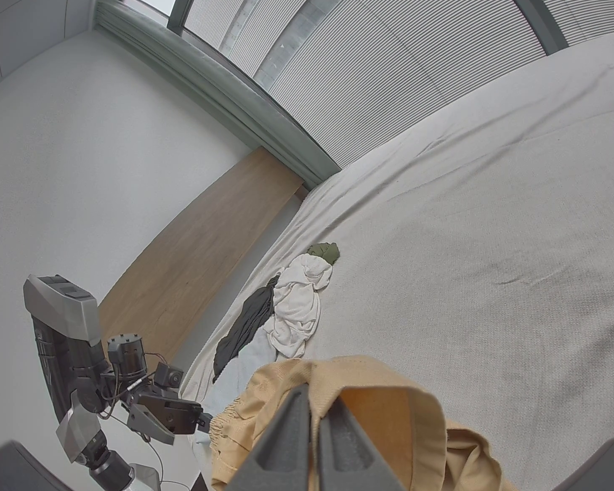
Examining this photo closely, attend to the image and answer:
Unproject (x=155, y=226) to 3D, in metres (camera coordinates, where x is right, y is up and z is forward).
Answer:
(-0.762, 0.114, 0.971)

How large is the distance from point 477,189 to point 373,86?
39.53 inches

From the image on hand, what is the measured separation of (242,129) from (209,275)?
0.985 meters

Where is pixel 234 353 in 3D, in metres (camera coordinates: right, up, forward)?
(-0.191, -0.277, 0.509)

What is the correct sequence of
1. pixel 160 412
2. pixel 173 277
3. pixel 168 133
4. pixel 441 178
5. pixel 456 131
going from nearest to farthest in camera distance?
pixel 160 412, pixel 441 178, pixel 456 131, pixel 173 277, pixel 168 133

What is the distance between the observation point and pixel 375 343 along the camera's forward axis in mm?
271

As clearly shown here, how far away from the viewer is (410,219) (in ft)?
1.344

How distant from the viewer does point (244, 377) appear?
427 millimetres

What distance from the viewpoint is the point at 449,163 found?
0.433 metres

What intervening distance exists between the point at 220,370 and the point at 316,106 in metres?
1.389

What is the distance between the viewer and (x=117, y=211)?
87.5 centimetres

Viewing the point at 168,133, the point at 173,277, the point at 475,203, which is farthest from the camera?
the point at 168,133

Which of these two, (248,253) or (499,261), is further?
(248,253)

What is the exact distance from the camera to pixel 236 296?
1051 millimetres

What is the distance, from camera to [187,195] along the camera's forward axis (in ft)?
3.669

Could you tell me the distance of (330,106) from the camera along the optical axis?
117.1 cm

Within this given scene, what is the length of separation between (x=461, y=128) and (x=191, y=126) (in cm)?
146.5

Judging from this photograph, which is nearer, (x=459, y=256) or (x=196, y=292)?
(x=459, y=256)

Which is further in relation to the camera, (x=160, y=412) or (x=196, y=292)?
(x=196, y=292)

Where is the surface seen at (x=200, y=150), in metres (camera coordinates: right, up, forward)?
(-0.657, 0.604, 1.246)

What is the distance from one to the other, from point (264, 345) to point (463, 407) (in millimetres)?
416

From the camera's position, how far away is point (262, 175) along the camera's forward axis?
1346 mm

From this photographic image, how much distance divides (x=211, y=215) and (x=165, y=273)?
1.237ft
